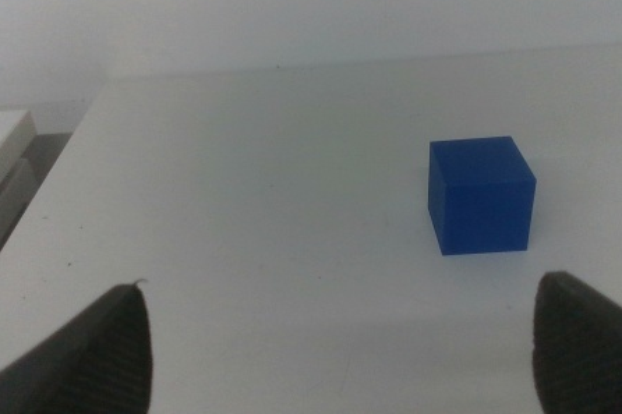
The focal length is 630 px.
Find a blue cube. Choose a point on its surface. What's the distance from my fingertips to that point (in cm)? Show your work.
Where the fingertips would meet: at (341, 327), depth ≈ 11.9 cm
Blue cube: at (483, 181), depth ≈ 34.9 cm
Forward = object depth − fingertip depth = 34.9 − 11.9 = 23.0 cm
Right of the fingertips ≈ 8.6 cm
Down from the fingertips ≈ -2.1 cm
Total distance = √(forward² + right² + down²) = √(23.0² + 8.6² + (-2.1)²) = 24.6 cm
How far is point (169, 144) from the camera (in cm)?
50.2
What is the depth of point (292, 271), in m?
0.37
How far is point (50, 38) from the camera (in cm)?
59.8
